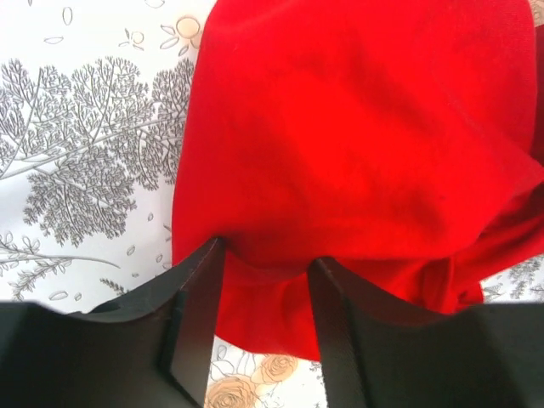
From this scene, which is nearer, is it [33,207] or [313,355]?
[33,207]

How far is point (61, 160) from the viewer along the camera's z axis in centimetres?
16.0

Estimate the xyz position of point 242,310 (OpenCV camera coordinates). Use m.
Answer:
(-0.013, 0.058, 0.185)

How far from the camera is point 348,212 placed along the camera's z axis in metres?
0.117

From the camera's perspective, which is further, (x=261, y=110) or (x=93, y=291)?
(x=93, y=291)

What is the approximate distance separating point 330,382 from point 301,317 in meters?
0.071

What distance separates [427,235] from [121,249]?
14.8cm

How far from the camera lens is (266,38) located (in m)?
0.106

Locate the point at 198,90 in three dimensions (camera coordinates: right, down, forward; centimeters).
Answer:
(-2.4, -4.3, 12.2)

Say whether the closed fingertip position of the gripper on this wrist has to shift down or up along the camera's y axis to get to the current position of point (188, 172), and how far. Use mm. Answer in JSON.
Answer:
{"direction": "up", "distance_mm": 33}

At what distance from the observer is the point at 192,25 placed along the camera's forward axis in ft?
0.532

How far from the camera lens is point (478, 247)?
160 mm

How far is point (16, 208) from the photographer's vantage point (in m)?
0.159

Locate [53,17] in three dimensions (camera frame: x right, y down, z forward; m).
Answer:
(-0.093, -0.084, 0.145)

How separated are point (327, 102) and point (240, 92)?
1.15 inches

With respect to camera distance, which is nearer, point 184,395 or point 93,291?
point 184,395

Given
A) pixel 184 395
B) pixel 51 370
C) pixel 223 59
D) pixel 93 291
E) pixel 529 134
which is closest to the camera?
pixel 51 370

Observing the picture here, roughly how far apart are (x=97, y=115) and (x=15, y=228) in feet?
0.224

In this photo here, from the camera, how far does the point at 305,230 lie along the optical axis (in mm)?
125

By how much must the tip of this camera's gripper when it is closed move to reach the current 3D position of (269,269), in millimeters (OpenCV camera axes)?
(3, 10, 1)

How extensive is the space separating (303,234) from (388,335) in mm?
74

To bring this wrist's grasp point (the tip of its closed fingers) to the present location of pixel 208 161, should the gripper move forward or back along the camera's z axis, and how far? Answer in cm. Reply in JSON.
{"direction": "back", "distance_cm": 1.8}

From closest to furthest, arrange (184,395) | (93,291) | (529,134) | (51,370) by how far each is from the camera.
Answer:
(51,370), (184,395), (529,134), (93,291)

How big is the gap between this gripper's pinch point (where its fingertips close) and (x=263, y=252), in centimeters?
0.9

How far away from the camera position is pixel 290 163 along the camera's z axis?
115 millimetres

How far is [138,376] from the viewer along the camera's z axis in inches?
2.42

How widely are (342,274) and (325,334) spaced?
22 mm
